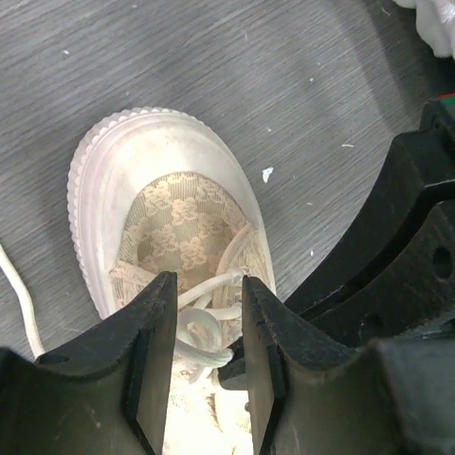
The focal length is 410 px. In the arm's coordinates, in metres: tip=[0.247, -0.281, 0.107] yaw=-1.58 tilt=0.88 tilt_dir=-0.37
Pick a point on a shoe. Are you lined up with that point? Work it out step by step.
Shoe: pixel (165, 215)
Going straight down, the gripper lands at: (163, 258)
Error right in the picture ≈ -0.001 m
Error up in the picture ≈ 0.021 m
Picture right, in the arm's axes = (cos(yaw), sin(yaw)) = (cos(-1.58), sin(-1.58)) = (-0.009, -1.000)
Picture up, in the arm's axes = (-sin(yaw), cos(yaw)) = (1.000, -0.009)
Move = error right * picture right + error up * picture up = -0.001 * (-0.009, -1.000) + 0.021 * (1.000, -0.009) = (0.021, 0.001) m
New position = tip + move = (0.247, -0.281) + (0.021, 0.001) = (0.268, -0.280) m
Distance to move = sqrt(0.021^2 + 0.001^2) = 0.021 m
Lined up (within 0.02 m)? 0.021 >= 0.02, so no
